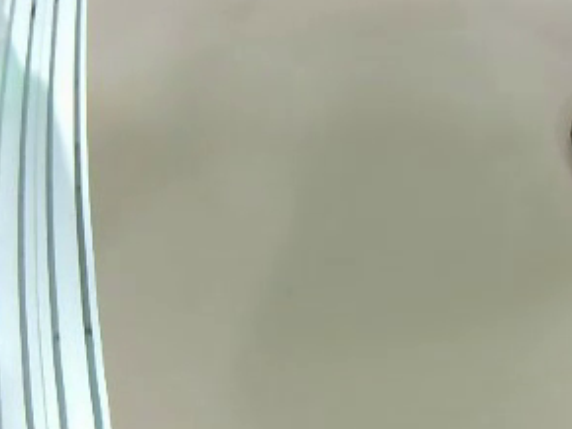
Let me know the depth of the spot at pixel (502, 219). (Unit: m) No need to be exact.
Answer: 0.46 m
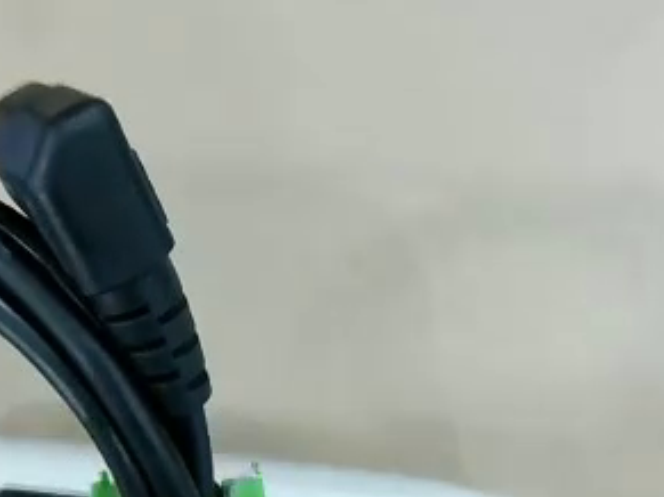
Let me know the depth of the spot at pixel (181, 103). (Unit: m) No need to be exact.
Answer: 0.38 m
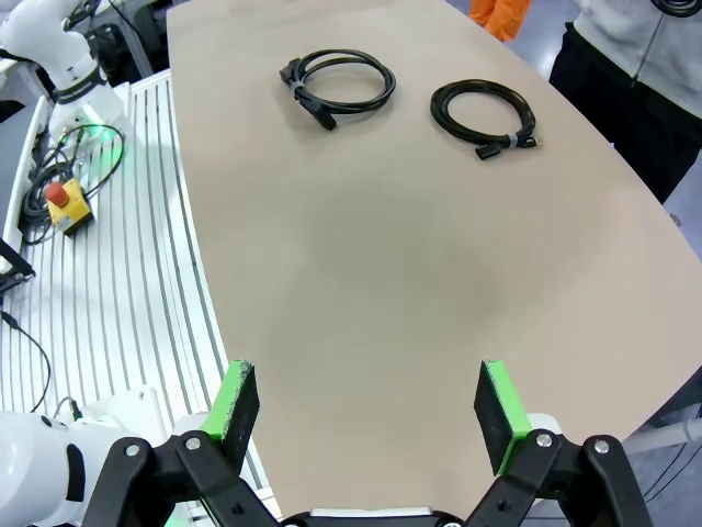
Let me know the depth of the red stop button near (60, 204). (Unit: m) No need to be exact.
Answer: 0.59 m
